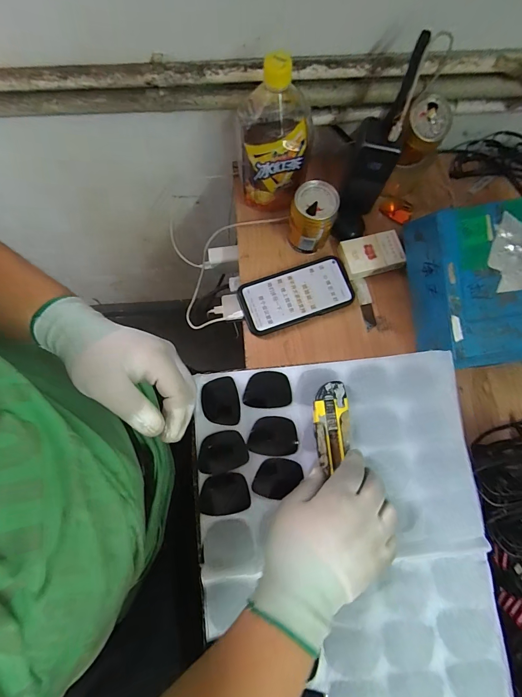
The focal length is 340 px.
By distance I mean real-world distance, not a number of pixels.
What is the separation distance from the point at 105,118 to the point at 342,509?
54.5 cm

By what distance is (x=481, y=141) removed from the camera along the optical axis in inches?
22.79

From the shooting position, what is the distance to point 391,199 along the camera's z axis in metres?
0.571

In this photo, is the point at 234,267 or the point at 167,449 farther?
the point at 234,267

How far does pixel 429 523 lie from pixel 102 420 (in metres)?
0.353

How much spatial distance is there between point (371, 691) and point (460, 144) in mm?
779

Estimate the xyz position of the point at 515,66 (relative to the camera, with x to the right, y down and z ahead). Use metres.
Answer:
(0.333, -0.369, 0.443)

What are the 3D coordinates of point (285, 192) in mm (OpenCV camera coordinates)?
(38, -237, 514)

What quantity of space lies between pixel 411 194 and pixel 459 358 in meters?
0.322

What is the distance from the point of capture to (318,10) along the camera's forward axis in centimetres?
39.7

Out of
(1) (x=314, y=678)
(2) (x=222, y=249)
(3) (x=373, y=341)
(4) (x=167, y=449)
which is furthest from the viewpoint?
(2) (x=222, y=249)

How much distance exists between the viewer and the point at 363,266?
0.503 meters

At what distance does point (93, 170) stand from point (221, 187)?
0.222 metres

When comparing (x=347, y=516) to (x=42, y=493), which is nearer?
(x=42, y=493)

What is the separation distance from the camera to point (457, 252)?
39.9 centimetres

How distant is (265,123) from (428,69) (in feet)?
0.715

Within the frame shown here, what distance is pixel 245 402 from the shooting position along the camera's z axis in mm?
390

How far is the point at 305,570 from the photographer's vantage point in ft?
0.871

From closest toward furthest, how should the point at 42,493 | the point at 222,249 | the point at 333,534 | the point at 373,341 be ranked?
the point at 42,493
the point at 333,534
the point at 373,341
the point at 222,249

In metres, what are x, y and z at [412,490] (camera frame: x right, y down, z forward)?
(0.166, 0.155, 0.371)

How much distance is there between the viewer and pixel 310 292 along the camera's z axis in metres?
0.502

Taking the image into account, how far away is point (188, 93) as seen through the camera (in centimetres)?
43.4

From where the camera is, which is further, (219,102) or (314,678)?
(219,102)
